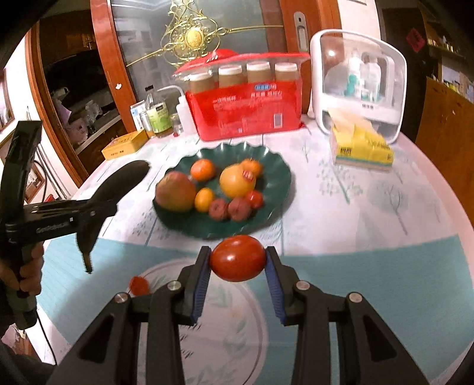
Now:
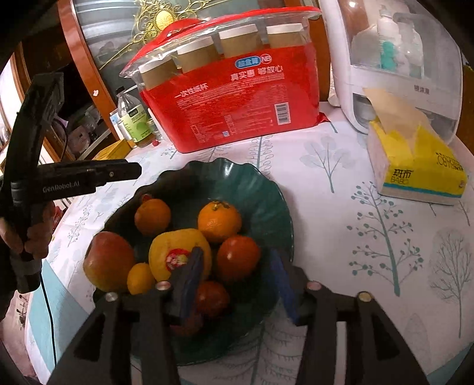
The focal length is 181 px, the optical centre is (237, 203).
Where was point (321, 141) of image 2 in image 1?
[301, 138]
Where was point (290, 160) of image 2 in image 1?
[282, 147]
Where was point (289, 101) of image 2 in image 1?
[283, 113]
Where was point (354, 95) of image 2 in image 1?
[323, 111]
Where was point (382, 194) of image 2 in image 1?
[336, 163]
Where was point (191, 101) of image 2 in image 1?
[223, 106]
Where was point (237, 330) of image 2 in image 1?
[270, 209]
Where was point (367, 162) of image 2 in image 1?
[328, 149]
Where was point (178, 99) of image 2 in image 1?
[214, 103]
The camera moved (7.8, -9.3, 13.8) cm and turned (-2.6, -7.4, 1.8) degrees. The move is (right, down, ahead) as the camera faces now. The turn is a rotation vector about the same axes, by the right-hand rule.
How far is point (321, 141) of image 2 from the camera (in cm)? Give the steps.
Match in image 1: (301, 138)
Lens distortion: too large to triangulate
Estimated depth ≈ 24.8 cm
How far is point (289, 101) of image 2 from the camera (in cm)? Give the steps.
Match in image 1: (283, 113)
Lens distortion: too large to triangulate
Estimated depth ≈ 24.0 cm
